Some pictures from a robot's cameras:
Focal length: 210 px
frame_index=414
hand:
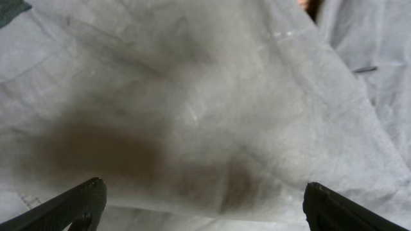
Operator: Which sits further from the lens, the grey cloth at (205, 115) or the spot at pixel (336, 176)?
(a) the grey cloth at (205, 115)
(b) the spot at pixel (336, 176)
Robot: (b)
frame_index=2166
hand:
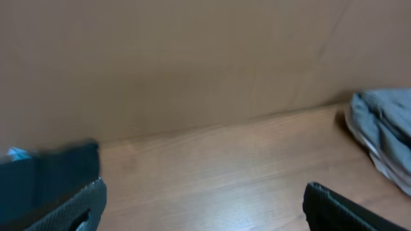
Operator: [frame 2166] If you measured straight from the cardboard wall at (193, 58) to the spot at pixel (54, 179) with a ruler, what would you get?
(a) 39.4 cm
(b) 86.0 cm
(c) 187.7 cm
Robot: (a)
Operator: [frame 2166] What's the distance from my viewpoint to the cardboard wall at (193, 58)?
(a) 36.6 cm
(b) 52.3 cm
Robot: (a)
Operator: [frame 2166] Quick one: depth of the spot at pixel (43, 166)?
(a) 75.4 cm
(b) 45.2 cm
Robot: (b)
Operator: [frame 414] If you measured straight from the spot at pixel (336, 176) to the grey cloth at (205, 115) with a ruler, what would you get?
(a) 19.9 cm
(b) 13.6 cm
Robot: (b)
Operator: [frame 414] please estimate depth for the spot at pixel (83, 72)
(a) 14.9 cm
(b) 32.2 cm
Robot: (a)
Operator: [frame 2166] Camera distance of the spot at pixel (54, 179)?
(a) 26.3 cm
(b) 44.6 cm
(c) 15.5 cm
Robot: (b)
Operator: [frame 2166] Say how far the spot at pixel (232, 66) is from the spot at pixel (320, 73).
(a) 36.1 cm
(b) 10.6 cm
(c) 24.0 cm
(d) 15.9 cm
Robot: (c)
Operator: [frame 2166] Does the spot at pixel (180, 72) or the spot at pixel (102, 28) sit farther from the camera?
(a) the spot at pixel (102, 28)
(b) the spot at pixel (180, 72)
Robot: (b)
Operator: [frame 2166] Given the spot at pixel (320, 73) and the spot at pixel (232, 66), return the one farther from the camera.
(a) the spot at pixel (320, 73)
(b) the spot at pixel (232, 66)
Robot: (a)
